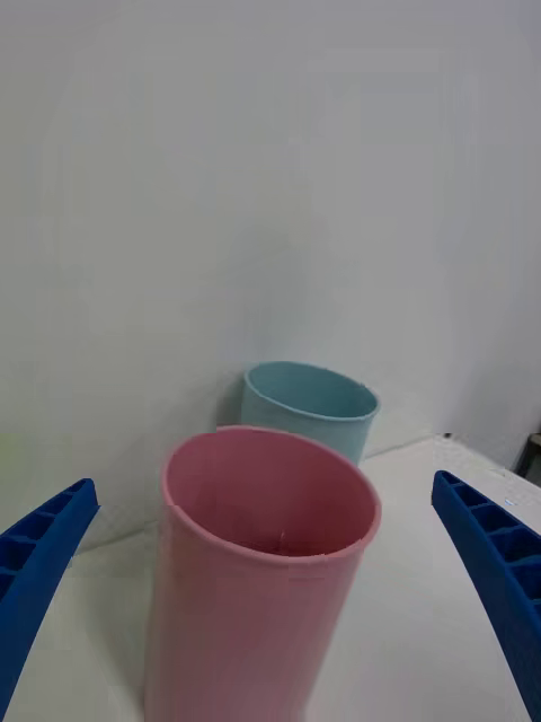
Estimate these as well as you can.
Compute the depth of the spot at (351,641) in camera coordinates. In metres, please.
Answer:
Somewhere near 0.475 metres.
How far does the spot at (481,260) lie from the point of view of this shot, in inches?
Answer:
Depth: 32.2 inches.
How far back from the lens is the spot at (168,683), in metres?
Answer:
0.319 metres or so.
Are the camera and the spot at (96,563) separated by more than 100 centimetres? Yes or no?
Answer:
no
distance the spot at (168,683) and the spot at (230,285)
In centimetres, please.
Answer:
Looks like 37.3 centimetres.
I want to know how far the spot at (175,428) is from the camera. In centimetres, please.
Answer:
53.9 centimetres or so.
